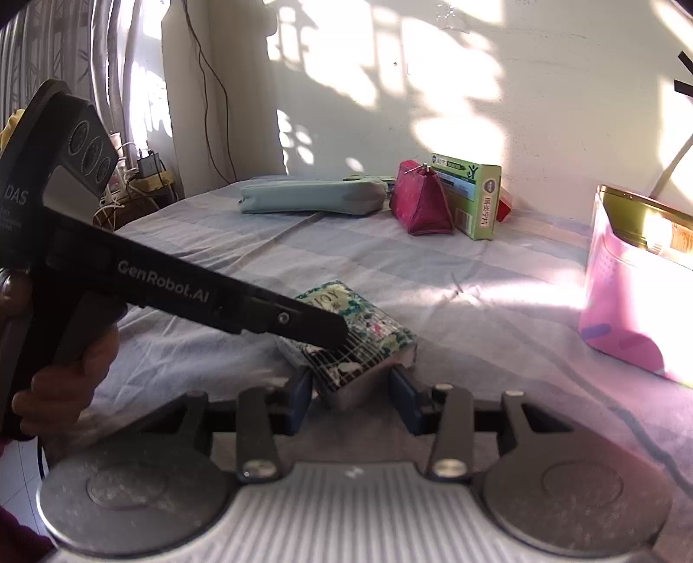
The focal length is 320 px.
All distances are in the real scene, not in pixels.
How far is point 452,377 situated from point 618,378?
0.109m

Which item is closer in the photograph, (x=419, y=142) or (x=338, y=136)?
(x=419, y=142)

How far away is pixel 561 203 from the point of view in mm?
405

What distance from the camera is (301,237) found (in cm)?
35.1

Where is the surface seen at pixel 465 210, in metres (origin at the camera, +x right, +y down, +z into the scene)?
(0.120, -0.094, 0.325)

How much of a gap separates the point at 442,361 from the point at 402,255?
0.465 feet

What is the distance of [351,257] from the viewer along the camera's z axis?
293mm

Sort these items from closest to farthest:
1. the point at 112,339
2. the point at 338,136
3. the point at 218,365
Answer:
the point at 112,339 < the point at 218,365 < the point at 338,136

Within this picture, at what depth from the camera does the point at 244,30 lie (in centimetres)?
54.1

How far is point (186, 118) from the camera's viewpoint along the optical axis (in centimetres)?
66.6

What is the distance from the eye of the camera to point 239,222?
1.380ft

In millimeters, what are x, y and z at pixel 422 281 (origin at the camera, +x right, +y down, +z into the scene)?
(54, -13, 252)

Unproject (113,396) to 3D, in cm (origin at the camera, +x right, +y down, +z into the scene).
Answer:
(-15.8, 6.5, 16.0)

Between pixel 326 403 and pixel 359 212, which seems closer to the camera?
pixel 326 403

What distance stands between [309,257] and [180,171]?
65.6cm

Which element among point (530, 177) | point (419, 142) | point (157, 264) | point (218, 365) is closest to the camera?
point (157, 264)

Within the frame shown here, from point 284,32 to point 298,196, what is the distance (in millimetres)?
447

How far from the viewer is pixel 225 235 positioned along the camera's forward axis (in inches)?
15.13

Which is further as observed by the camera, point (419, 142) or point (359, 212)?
point (419, 142)

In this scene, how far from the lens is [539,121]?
36.4 centimetres

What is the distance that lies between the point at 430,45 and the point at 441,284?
420 millimetres

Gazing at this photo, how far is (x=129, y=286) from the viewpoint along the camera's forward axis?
87 mm

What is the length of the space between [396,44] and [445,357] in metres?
0.517
